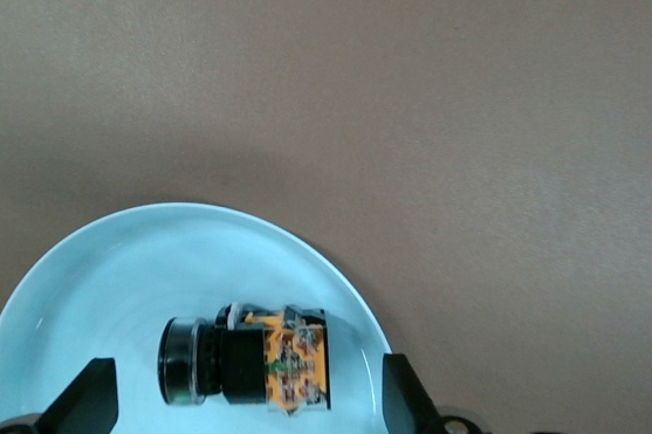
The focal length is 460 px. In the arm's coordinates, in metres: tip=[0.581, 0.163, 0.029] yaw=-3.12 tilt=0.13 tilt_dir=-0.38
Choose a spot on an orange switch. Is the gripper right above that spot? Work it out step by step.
Orange switch: at (293, 360)
Where the gripper would land: (258, 351)
Offset right in the image: about 0.014 m
Offset up in the image: about -0.004 m
Image right, in the arm's axes = (cos(yaw), sin(yaw)) = (cos(-3.12), sin(-3.12)) = (-1.000, -0.022)
Image up, in the arm's axes = (-sin(yaw), cos(yaw)) = (0.022, -1.000)
Move = offset right * image right + offset up * image up = 0.014 * (-1.000, -0.022) + (-0.004) * (0.022, -1.000) = (-0.014, 0.004) m
Goal = tip + move = (0.581, 0.163) + (-0.014, 0.004) = (0.567, 0.167) m
Distance to move = sqrt((-0.014)^2 + 0.004^2) = 0.015 m
Lined up (within 0.02 m)? 0.015 < 0.02, so yes
